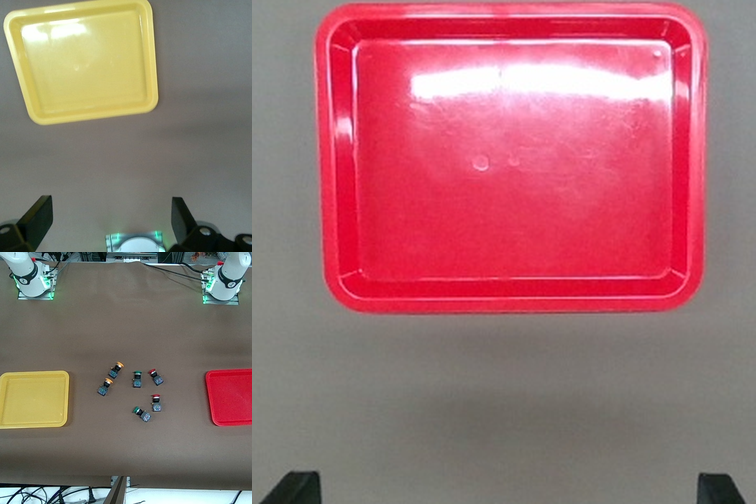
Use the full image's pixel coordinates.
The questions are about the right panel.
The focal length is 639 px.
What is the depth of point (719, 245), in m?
0.598
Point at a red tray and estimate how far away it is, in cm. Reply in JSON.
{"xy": [510, 160], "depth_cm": 58.4}
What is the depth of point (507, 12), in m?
0.548
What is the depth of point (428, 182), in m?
0.585
